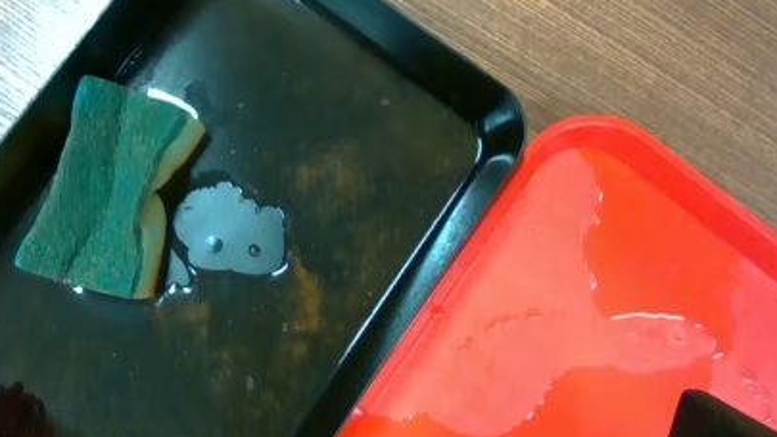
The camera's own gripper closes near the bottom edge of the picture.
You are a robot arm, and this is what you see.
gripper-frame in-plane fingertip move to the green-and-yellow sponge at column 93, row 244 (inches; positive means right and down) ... (-4.6, 2.4)
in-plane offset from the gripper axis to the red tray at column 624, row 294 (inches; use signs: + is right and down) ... (5.5, 4.4)
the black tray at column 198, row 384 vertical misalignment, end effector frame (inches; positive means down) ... 5.3
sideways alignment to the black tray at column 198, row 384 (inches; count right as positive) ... -3.0
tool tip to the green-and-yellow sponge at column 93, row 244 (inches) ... 8.3
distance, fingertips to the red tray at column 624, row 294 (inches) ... 10.6
